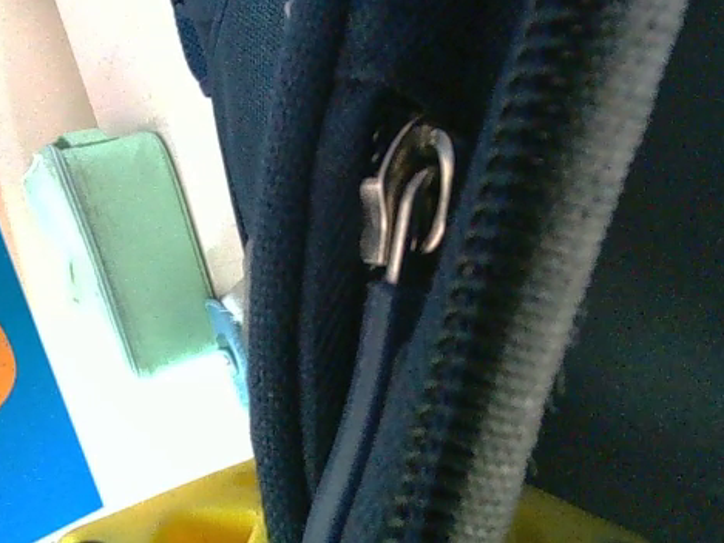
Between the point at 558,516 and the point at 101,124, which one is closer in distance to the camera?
the point at 558,516

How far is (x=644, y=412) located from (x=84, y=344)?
0.686 meters

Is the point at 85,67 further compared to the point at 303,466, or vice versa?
the point at 85,67

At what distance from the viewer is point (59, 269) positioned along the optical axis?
60.6cm

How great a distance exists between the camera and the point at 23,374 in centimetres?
65.5

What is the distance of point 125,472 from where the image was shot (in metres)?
0.707

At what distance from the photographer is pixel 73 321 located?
68.2cm

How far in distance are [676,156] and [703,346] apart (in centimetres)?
3.2

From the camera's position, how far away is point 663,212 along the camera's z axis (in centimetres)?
10.2

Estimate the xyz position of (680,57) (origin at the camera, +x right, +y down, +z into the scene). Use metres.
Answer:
(0.049, -0.033, 0.093)

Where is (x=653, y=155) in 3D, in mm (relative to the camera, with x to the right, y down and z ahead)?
(48, -19, 100)

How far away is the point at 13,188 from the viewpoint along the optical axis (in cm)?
65.6

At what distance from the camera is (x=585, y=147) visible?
0.146ft

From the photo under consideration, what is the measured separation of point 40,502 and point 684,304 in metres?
0.732

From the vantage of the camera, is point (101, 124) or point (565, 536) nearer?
point (565, 536)

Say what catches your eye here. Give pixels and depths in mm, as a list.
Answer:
- student bag (718, 198): 95 mm

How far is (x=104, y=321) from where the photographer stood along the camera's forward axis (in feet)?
1.609

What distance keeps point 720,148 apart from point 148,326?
1.524ft
